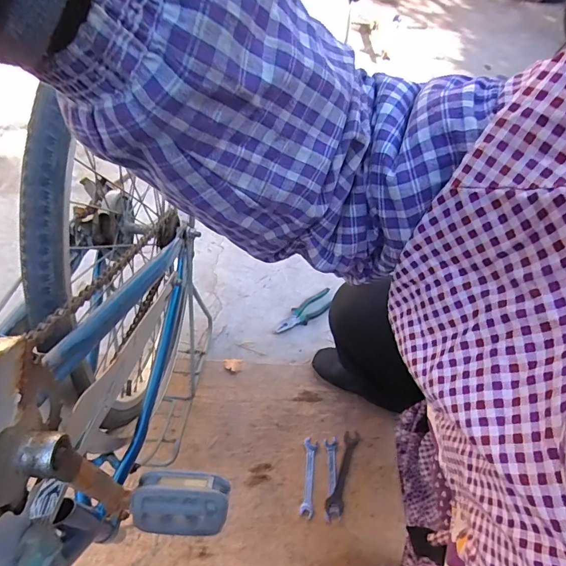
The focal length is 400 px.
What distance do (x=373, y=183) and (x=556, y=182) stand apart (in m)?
0.093

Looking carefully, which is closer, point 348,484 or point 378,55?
point 348,484

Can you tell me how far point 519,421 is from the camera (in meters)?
0.165

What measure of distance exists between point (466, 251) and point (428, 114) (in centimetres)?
7.7

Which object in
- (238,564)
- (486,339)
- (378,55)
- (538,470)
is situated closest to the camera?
(538,470)

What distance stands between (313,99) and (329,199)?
0.057 m

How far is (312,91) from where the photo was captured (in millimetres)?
194

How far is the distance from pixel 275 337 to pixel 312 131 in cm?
83.4

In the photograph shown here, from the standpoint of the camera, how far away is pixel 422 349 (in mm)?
235

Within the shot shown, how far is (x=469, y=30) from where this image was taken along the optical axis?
215.7cm

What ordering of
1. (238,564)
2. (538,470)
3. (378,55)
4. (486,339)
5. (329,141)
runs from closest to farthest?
(538,470), (486,339), (329,141), (238,564), (378,55)

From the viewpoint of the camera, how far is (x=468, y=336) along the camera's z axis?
7.95 inches

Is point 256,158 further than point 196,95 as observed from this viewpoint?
Yes

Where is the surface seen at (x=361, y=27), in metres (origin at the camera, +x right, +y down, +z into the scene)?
(0.392, -1.260, 2.018)

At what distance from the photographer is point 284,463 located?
808 millimetres

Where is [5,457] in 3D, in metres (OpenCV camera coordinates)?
(-0.176, 0.111, 0.257)

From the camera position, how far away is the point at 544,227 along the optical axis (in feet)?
0.564

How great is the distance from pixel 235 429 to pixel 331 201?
0.708 m

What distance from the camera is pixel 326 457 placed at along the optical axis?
81.1 cm

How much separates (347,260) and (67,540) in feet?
1.485

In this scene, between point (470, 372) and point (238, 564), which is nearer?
point (470, 372)

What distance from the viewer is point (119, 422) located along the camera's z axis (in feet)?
1.793

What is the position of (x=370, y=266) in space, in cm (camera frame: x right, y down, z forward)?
(6.3, -1.2, 28.7)
